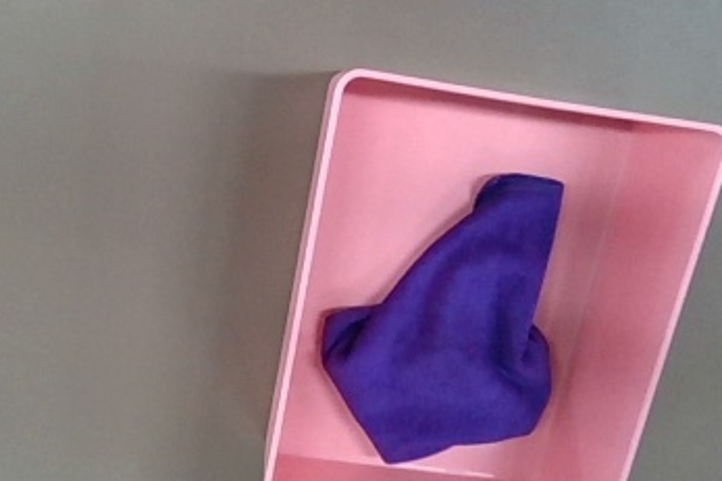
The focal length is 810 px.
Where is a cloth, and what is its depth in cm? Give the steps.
Location: (440, 365)
Opposite edges: (420, 259), (544, 408)
Size in the image = sqrt((544 - 420)**2 + (408 - 259)**2) = 194 px
Real size ~ 15.1 cm
Depth = focal length * real size / size in the image = 810 * 15.1 / 194 = 63.0 cm
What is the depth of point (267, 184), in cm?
57.9
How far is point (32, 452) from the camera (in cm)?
63.8
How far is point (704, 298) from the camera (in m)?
0.611
